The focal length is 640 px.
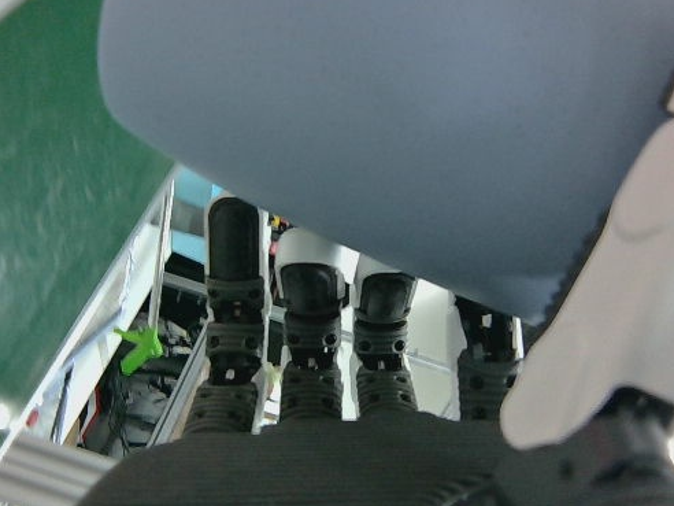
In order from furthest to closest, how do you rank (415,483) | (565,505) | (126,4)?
(126,4)
(415,483)
(565,505)

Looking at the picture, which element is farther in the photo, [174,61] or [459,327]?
[459,327]

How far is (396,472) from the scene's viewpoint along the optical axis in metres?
0.095

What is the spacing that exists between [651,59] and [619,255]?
0.040m

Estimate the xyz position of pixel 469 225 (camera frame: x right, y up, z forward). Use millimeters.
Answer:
(23, 5, 111)

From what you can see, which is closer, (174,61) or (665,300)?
(665,300)

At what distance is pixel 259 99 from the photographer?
11.0cm

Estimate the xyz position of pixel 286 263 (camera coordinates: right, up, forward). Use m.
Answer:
(-0.015, -0.003, 0.186)

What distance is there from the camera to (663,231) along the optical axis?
0.076 m

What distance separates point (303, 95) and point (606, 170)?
51mm

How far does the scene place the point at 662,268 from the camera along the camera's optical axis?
0.074 meters

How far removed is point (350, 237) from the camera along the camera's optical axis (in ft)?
0.419

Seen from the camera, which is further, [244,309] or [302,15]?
[244,309]

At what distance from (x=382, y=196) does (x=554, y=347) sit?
4.3cm

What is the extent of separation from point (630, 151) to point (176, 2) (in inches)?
3.14

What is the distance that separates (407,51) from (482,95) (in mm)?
14

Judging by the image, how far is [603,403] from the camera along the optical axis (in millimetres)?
74

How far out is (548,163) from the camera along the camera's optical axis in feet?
0.339

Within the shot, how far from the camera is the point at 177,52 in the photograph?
111 mm

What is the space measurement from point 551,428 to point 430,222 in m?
0.046

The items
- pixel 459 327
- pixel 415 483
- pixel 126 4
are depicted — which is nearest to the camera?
pixel 415 483

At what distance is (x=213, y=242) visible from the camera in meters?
0.183

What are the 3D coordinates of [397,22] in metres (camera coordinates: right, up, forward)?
(0.010, 0.037, 0.102)
